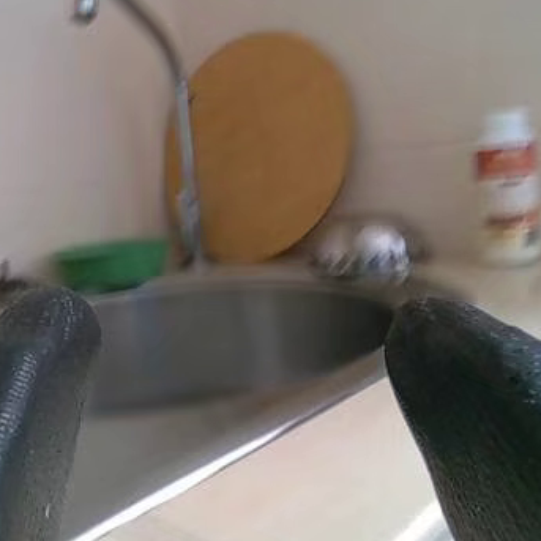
Input: How wide is the white bottle at [507, 147] where the fingers would close on it? Tell me briefly.
Output: Around 5.1 centimetres, I'd say.
Input: Before I go further, how long is the white bottle at [507, 147]? Tell me briefly.
Output: 13.4 centimetres end to end.
Input: How far do you reckon the white bottle at [507, 147] is from the round wooden board at [272, 109]? Tell me briefly.
Output: Around 30.2 centimetres.
